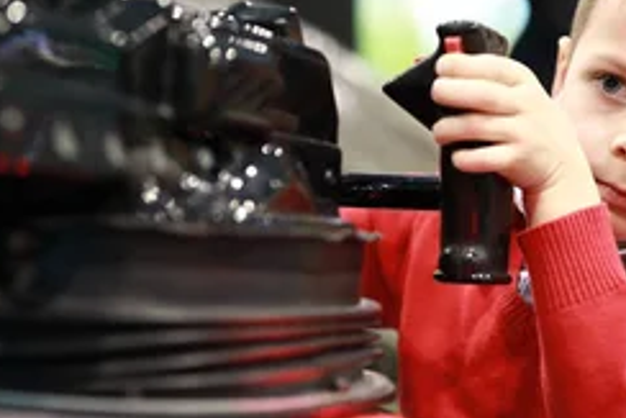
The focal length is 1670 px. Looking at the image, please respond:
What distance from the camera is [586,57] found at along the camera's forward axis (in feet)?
3.05

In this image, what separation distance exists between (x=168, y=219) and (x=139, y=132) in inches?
1.2

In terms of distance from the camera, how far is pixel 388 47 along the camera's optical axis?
17.3 ft

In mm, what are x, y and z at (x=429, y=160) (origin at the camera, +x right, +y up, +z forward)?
(71, 30, 1011)

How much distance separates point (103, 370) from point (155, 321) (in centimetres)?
3

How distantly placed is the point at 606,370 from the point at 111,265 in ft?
0.93

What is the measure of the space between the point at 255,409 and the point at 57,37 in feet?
0.46

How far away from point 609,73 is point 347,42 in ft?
12.7

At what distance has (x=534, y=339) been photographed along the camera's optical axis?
3.07 ft

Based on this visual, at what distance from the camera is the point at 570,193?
0.74 m

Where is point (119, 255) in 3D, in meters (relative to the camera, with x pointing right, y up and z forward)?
(-0.07, -0.02, 0.57)

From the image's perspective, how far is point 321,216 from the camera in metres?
0.63

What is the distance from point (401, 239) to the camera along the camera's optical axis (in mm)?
1025

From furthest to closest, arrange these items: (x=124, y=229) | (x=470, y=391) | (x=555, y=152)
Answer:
(x=470, y=391) > (x=555, y=152) > (x=124, y=229)

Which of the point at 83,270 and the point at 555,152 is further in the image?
the point at 555,152

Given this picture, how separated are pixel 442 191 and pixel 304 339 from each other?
0.39 feet

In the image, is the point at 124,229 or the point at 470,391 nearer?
the point at 124,229

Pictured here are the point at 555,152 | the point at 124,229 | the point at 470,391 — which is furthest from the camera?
the point at 470,391

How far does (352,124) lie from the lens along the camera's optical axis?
2.88 ft

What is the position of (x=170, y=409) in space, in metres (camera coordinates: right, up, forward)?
(-0.05, -0.07, 0.57)

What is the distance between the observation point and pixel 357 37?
4.93 m

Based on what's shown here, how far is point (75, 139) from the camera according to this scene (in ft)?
1.82

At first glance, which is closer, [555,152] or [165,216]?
[165,216]
